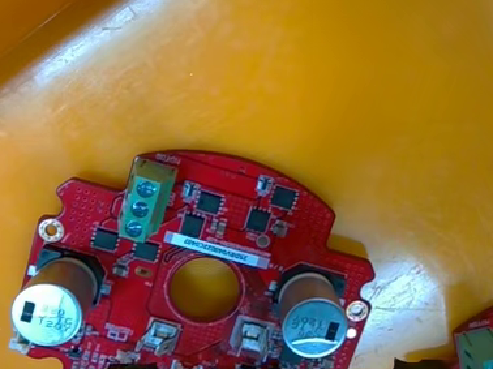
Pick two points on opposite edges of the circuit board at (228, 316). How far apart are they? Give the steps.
Actual size: about 9.1 cm
Edge pixels: (33, 243), (349, 361)
Size in the image = sqrt((349 - 33)^2 + (361 - 243)^2) = 337 px
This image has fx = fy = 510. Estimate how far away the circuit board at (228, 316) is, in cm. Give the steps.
Depth = focal length * actual size / size in the image = 510 * 9.1 / 337 = 13.8 cm
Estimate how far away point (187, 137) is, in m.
0.130
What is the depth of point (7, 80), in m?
0.124
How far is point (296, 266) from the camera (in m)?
0.138
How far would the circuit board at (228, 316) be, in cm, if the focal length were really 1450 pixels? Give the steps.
Depth = focal length * actual size / size in the image = 1450 * 9.1 / 337 = 39.2 cm
